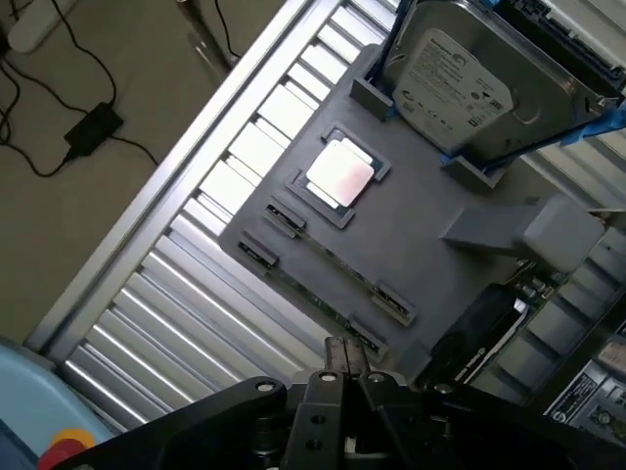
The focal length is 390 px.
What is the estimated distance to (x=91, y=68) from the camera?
45.30 inches

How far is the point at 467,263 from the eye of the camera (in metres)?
0.311

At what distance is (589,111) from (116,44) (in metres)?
1.318

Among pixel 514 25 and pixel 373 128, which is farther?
pixel 373 128

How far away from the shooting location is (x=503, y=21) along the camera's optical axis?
0.160 metres

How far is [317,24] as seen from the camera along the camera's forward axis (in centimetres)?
31.4

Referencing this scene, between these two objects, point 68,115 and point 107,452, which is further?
point 68,115

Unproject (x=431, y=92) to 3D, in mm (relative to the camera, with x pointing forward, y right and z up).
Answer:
(239, 75, 91)

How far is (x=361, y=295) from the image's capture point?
0.313 m

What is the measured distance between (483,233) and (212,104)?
0.230 metres

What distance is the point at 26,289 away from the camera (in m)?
1.186

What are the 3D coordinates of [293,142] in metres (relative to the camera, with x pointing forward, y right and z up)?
(0.311, -0.015, 0.078)

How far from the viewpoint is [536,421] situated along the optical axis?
0.085 m

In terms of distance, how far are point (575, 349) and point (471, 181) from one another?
0.160 m

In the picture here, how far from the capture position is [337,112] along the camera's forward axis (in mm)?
309

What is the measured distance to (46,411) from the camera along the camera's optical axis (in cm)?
28.3

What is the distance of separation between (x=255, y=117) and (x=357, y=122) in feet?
0.277

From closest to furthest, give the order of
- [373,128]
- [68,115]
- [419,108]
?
[419,108] < [373,128] < [68,115]

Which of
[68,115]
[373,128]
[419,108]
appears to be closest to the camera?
[419,108]

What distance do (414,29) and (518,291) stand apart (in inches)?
6.82

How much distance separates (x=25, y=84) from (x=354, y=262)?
1333 millimetres

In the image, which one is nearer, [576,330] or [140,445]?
[140,445]

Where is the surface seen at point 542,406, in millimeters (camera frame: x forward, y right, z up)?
(306, 185, -134)
